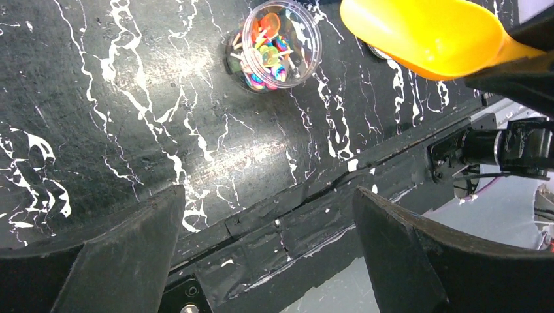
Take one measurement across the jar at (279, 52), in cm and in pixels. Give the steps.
Physical span ~ 8.3 cm
Opposite edges: (246, 19), (306, 79)
Span in the image = sqrt((306 - 246)**2 + (79 - 19)**2) = 85 px
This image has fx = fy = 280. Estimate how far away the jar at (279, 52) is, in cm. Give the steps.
Depth = focal length * physical span / span in the image = 280 * 8.3 / 85 = 27.3 cm
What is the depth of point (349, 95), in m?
0.390
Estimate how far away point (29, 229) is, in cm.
24.4
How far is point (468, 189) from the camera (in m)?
0.532
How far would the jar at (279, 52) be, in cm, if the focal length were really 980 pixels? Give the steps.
Depth = focal length * physical span / span in the image = 980 * 8.3 / 85 = 95.7 cm
